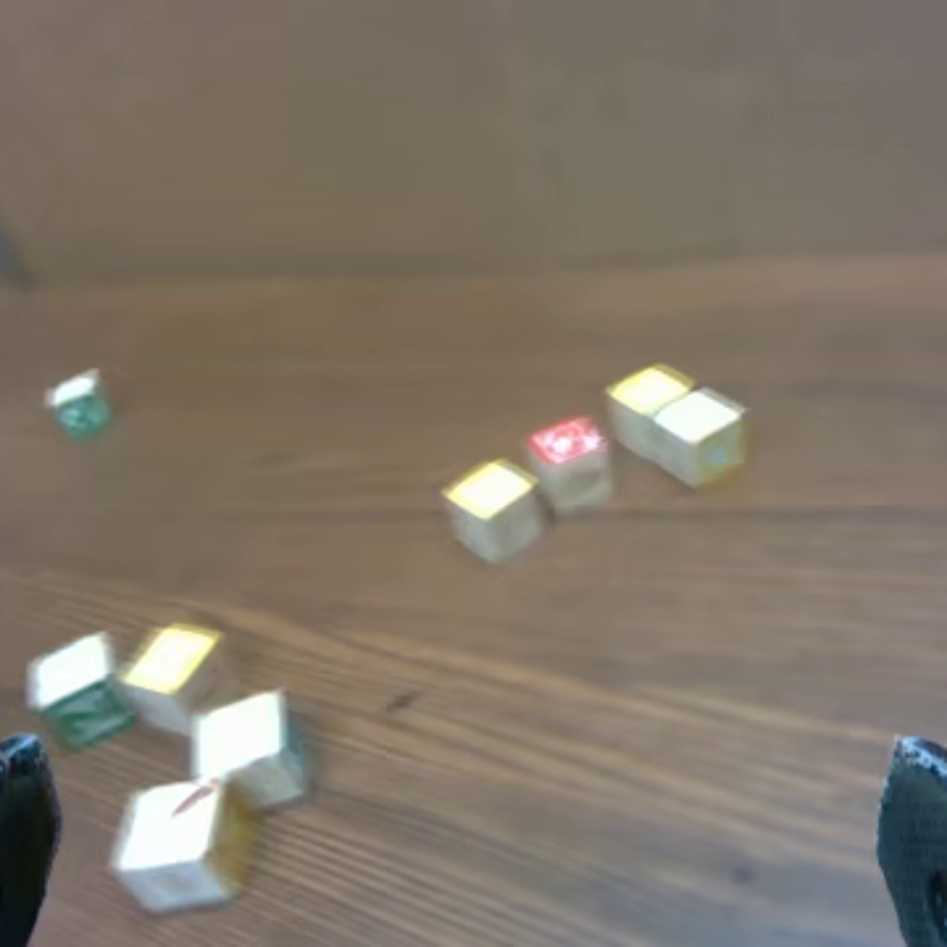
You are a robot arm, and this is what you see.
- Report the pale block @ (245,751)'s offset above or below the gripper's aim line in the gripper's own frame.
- 14.6 cm down.
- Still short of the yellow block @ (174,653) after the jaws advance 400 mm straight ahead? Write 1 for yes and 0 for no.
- 0
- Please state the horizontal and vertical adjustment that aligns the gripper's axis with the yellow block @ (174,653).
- 12.2 cm to the left, 14.6 cm down.
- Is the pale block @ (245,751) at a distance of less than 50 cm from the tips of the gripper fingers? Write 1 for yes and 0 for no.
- 1
